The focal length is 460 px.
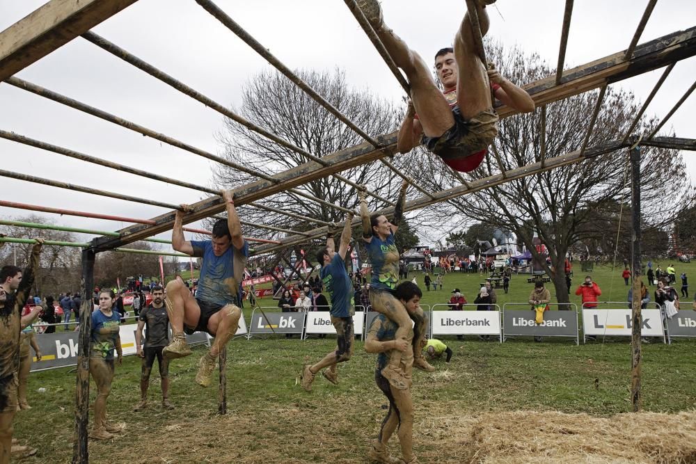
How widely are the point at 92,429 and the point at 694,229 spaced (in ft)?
55.0

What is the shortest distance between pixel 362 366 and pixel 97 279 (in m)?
37.6

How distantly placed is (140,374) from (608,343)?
470 inches

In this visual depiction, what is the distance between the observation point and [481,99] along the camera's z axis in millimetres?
2975

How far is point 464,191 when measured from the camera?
644 cm

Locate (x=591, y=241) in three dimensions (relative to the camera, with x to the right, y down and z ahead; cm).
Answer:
(831, 31, 1558)

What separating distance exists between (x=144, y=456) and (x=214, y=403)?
2.34m

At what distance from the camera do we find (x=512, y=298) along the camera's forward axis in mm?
22875

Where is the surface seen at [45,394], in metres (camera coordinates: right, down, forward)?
(-5.88, 3.17, 8.90)

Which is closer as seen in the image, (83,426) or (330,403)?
(83,426)

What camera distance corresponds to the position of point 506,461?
156 inches

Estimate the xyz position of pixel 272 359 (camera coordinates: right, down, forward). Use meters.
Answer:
(-1.91, 3.22, 11.57)

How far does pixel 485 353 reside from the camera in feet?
37.3

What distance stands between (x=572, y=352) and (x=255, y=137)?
1372 cm

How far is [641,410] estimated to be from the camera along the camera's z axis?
20.5 ft

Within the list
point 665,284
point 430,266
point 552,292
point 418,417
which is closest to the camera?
point 418,417

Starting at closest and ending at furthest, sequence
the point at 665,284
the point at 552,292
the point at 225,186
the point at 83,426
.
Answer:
1. the point at 83,426
2. the point at 665,284
3. the point at 225,186
4. the point at 552,292

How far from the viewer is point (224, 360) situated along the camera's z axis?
738 centimetres

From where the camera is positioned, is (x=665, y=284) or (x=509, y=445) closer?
(x=509, y=445)

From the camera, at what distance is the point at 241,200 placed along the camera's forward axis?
15.5 ft

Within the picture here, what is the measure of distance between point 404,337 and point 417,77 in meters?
3.03

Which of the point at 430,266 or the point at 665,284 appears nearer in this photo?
the point at 665,284

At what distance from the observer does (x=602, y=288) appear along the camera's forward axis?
85.3 ft
